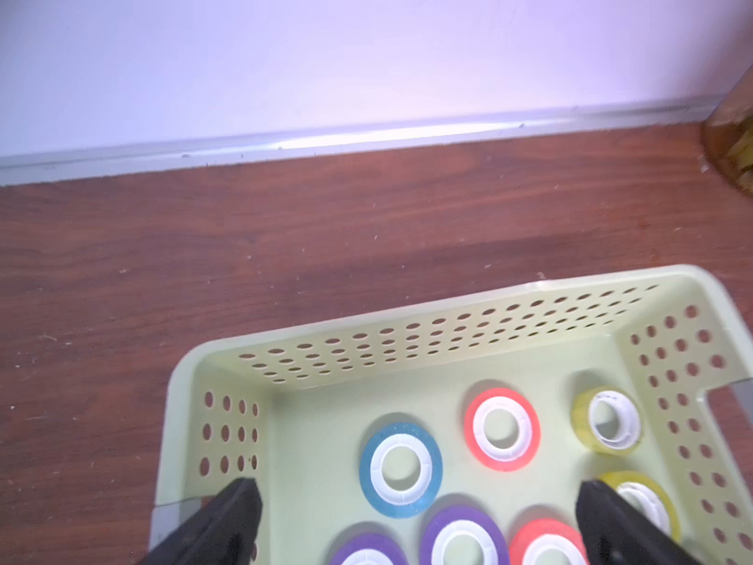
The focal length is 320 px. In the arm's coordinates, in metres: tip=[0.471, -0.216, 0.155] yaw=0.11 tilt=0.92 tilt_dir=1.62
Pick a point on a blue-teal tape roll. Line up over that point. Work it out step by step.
Blue-teal tape roll: at (396, 503)
Spot straight below the gripper: (405, 475)
Error right in the image ≈ -0.006 m
Error up in the image ≈ -0.014 m
Image right, in the arm's axes = (cos(yaw), sin(yaw)) = (cos(0.11), sin(0.11)) = (0.994, 0.110)
Image up, in the arm's axes = (-sin(yaw), cos(yaw)) = (-0.110, 0.994)
Move = error right · image right + error up · image up = -0.006 · (0.994, 0.110) + (-0.014) · (-0.110, 0.994) = (-0.004, -0.015) m
New position = tip + move = (0.471, -0.216) + (-0.004, -0.015) = (0.467, -0.231) m
Length of the move = √((-0.004)² + (-0.015)²) = 0.016 m
Lined up before moving (within 0.02 m)? 0.016 < 0.02, so yes
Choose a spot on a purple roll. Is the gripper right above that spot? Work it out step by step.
Purple roll: at (458, 520)
Spot straight below the gripper: (405, 475)
Error right in the image ≈ 0.034 m
Error up in the image ≈ -0.024 m
Image right, in the arm's axes = (cos(yaw), sin(yaw)) = (cos(0.11), sin(0.11)) = (0.994, 0.110)
Image up, in the arm's axes = (-sin(yaw), cos(yaw)) = (-0.110, 0.994)
Move = error right · image right + error up · image up = 0.034 · (0.994, 0.110) + (-0.024) · (-0.110, 0.994) = (0.036, -0.020) m
New position = tip + move = (0.471, -0.216) + (0.036, -0.020) = (0.507, -0.236) m
Length of the move = √(0.036² + (-0.020)²) = 0.041 m
Lined up (within 0.02 m)? 0.041 ≥ 0.02, so no
